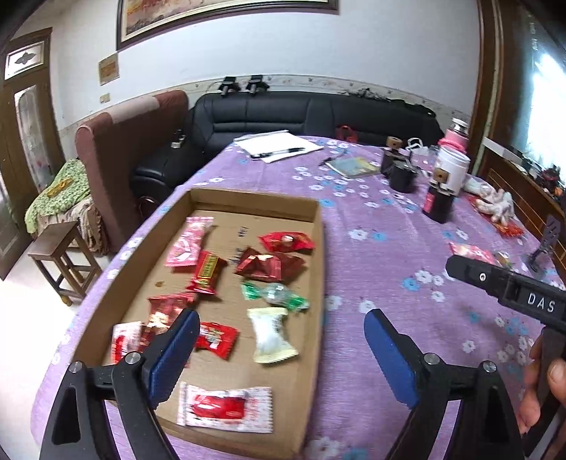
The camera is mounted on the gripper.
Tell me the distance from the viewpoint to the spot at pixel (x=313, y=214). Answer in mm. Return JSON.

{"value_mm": 327}

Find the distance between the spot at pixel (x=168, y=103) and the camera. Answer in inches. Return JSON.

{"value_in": 50.4}

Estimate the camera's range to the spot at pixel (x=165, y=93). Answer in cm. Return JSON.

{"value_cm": 128.9}

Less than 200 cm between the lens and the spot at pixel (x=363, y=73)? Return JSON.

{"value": true}

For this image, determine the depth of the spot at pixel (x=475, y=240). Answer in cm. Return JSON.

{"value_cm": 31.7}

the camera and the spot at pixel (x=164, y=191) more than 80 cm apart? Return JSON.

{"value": true}

